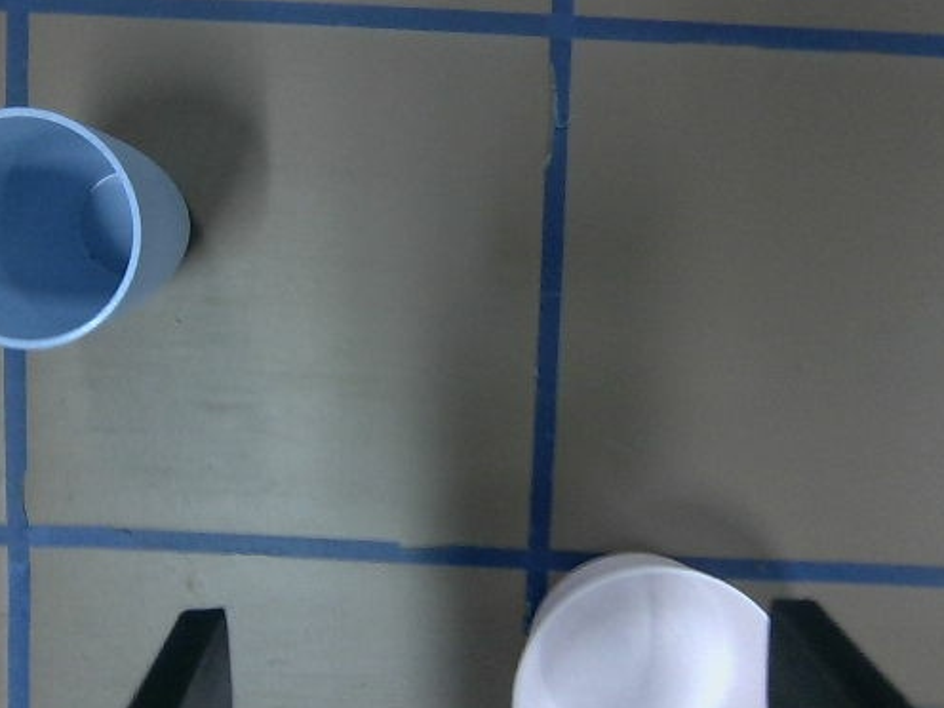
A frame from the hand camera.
how do i move the hand so it points straight at the cup at pixel (44, 227), left/right and up/down
Measure in cm. Format: JSON Count right and down as positive.
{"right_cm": -17.5, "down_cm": -6.6}
Determine the axial distance between the fingertips and the cup at pixel (44, 227). Measure in cm. Format: JSON
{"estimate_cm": 22.2}
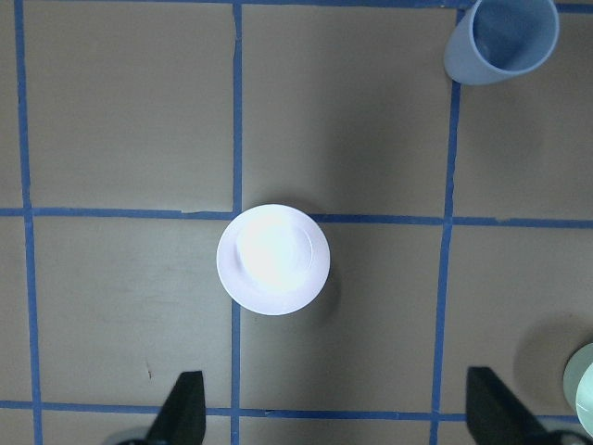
how do i move the hand so it points straight at the cup at pixel (503, 39), left/right and up/down
Measure in cm. Format: JSON Use signs: + is right and down.
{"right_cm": 19.5, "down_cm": -21.4}
Determine the axial distance between the fingertips and the cup at pixel (503, 39). Measure in cm. Format: JSON
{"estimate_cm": 30.6}
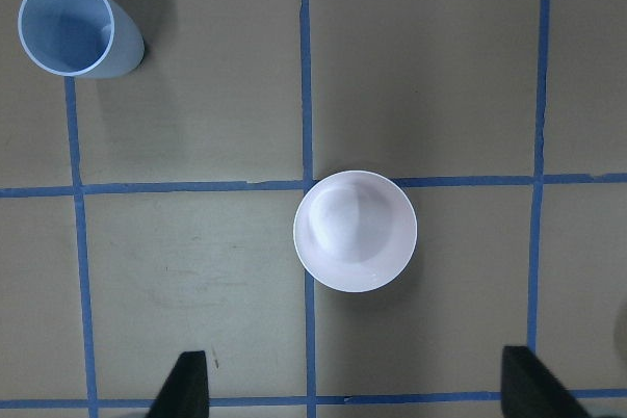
how do i move the hand so it points straight at the cup at pixel (76, 33), left/right and up/down
Measure in cm. Format: JSON Count right and down as positive.
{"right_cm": -24.2, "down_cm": -16.8}
Determine the axial distance between the fingertips and the cup at pixel (76, 33). Measure in cm. Format: JSON
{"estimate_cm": 32.0}
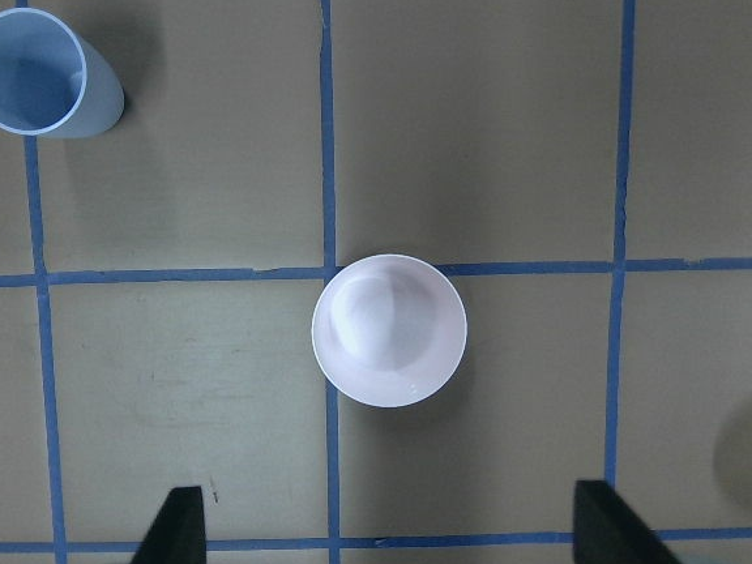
how do i move the hand so it points straight at the cup at pixel (37, 80), left/right and up/down
Measure in cm. Format: JSON Count right and down as positive.
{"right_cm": -24.2, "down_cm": -17.3}
Determine the axial distance between the fingertips and the cup at pixel (37, 80). Measure in cm. Format: JSON
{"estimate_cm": 31.7}
